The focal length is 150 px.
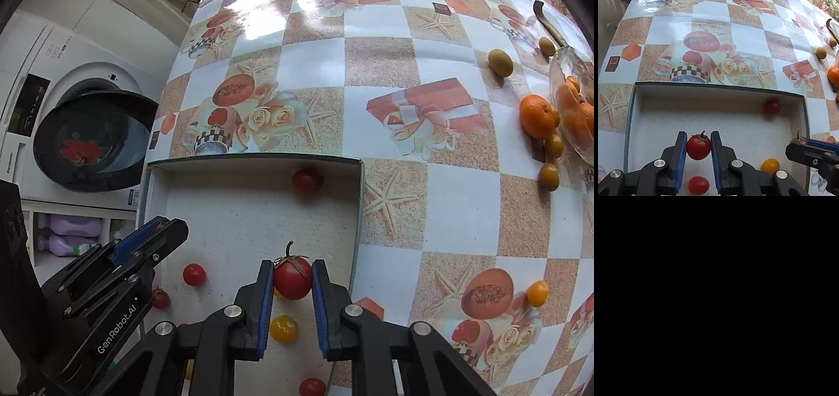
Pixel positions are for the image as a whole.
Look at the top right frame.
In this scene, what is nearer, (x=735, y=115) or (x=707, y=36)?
(x=735, y=115)

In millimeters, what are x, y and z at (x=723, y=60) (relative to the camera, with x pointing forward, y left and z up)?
(200, -7, 52)

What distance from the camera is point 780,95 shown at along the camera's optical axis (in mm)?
174

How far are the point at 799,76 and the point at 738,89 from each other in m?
0.15

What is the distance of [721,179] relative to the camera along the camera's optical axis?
71 mm

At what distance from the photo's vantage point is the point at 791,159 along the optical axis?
0.12 meters

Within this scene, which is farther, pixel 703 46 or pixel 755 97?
pixel 703 46

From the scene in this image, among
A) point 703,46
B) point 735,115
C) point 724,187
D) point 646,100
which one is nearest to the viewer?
point 724,187

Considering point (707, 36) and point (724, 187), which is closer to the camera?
point (724, 187)

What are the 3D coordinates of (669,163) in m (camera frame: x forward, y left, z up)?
(0.078, 0.029, -0.040)

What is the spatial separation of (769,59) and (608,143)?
0.26m

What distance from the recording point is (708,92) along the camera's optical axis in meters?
0.16

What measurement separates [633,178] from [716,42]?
0.657 ft

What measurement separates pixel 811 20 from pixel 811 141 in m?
0.39

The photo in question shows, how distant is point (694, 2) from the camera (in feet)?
0.76

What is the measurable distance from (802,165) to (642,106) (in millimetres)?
218

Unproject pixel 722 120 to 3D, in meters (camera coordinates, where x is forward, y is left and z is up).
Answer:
(0.170, -0.005, -0.027)

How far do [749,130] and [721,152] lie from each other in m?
0.09

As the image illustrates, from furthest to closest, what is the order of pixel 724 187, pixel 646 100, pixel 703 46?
pixel 703 46 > pixel 646 100 > pixel 724 187

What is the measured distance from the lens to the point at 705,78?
18.5 centimetres

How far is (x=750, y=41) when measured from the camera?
226mm

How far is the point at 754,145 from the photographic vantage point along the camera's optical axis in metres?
0.17

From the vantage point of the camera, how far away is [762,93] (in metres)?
0.17
